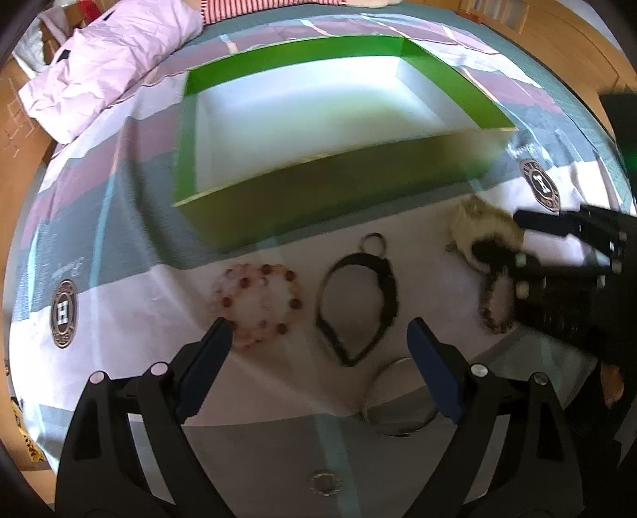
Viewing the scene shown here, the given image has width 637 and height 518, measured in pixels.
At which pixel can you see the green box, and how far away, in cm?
(319, 199), 16.3 cm

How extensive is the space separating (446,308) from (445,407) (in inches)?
4.48

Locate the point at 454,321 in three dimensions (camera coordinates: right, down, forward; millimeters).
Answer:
(103, 51, 160)

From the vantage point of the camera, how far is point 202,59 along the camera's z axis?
13.63 inches

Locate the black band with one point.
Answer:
[358, 303]

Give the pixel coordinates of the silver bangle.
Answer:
(394, 399)

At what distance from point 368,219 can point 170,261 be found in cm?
16.7

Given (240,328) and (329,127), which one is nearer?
(240,328)

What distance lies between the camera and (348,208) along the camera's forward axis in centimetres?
18.9

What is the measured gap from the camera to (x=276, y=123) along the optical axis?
0.24 m

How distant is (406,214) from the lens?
193 millimetres

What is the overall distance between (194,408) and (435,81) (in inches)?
13.81

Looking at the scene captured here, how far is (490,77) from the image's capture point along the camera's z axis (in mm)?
318

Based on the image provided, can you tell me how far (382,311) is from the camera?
0.16m

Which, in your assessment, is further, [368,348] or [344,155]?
[368,348]

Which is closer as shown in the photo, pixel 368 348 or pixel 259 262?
pixel 368 348

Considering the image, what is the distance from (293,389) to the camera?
0.477ft

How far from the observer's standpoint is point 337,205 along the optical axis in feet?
0.59

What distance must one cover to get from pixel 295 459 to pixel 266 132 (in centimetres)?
29.2

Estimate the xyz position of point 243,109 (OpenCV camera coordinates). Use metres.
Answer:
(-0.091, -0.175, 0.251)

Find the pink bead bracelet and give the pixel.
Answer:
(259, 303)
